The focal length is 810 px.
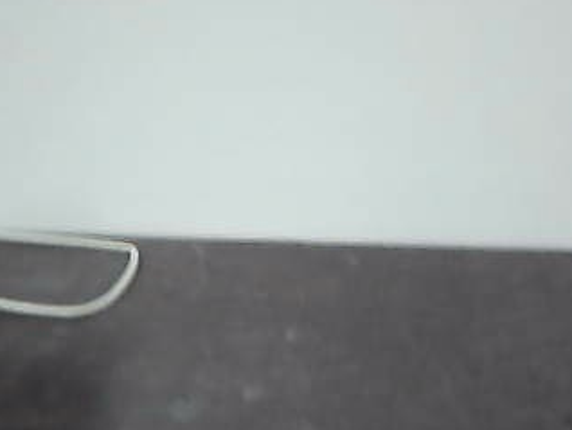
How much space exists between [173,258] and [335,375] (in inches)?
9.80

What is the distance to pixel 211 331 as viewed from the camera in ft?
1.93

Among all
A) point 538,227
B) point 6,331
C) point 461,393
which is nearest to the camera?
point 461,393

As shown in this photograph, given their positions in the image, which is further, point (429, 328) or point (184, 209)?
point (184, 209)

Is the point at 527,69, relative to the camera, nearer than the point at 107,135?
Yes

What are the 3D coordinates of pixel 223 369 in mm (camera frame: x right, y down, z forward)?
(-42, 104, 535)

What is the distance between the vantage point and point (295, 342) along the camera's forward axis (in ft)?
1.88

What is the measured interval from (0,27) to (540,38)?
18.30 inches

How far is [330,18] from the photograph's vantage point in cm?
70.2

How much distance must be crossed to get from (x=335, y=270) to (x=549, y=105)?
0.757ft

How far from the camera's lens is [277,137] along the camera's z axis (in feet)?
2.43

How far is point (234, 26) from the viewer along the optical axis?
711mm

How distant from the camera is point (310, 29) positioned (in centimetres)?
70.7

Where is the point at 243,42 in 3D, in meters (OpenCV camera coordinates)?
(-0.037, -0.149, 0.716)

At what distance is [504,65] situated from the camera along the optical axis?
702mm

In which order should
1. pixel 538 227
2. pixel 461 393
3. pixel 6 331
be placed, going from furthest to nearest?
1. pixel 538 227
2. pixel 6 331
3. pixel 461 393

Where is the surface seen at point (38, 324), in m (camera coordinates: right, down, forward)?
(-0.184, 0.082, 0.597)

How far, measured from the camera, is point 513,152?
2.382 ft

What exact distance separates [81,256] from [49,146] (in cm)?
11.4

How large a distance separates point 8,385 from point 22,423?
0.05 meters

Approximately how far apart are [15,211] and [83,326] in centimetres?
24.1

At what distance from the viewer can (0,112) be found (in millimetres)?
758

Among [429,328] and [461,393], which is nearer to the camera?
[461,393]
